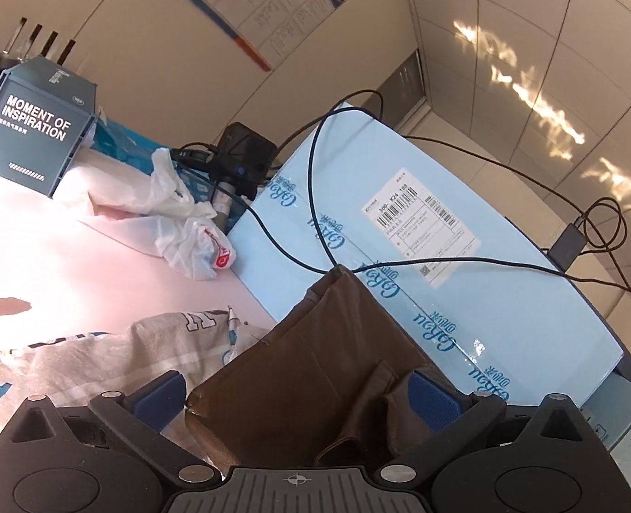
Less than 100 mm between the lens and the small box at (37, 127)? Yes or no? no
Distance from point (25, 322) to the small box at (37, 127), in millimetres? 191
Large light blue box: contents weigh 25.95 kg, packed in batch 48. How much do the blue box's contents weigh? The blue box's contents weigh 25.95 kg.
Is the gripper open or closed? It is open.
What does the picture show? A gripper with blue pads is over a brown item and a lettered cloth, with a large light blue box, black cables, a white plastic bag and a pen holder behind them.
